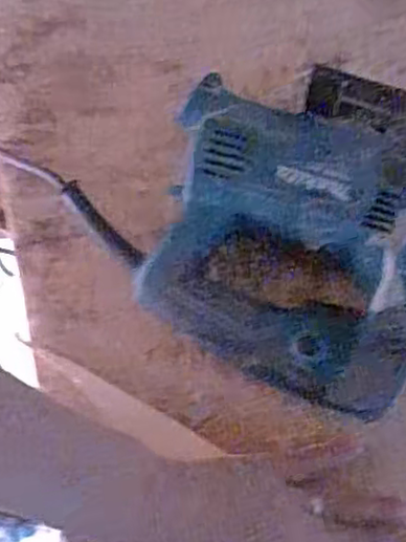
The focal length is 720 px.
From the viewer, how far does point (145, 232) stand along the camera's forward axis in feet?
1.71

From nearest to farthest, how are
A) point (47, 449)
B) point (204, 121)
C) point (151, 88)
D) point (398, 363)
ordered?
point (47, 449) < point (398, 363) < point (204, 121) < point (151, 88)

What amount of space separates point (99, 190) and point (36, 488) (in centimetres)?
22.0

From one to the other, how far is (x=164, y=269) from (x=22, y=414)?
5.10 inches

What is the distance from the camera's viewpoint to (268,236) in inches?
17.69

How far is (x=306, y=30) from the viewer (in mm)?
554

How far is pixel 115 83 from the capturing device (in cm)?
54.5

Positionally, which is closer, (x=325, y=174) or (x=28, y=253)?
(x=325, y=174)

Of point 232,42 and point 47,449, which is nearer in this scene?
point 47,449

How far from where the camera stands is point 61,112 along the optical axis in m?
0.54

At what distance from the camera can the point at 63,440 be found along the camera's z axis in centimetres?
38.9

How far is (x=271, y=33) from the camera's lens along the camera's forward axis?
554mm

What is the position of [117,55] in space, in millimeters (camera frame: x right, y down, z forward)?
(-63, -159, 551)

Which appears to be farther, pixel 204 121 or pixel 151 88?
pixel 151 88

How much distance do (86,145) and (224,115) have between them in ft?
0.36

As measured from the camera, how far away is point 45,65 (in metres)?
0.55

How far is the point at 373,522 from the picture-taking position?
430mm

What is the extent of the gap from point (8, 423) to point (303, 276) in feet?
0.64

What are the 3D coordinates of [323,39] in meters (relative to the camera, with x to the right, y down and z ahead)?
(0.091, -0.172, 0.553)

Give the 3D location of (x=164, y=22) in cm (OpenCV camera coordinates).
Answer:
(-2.8, -18.4, 55.7)

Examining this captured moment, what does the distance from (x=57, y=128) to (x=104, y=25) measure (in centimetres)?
8.9

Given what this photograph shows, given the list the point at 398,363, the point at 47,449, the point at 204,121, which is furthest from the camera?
the point at 204,121

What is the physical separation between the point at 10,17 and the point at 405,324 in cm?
37.1
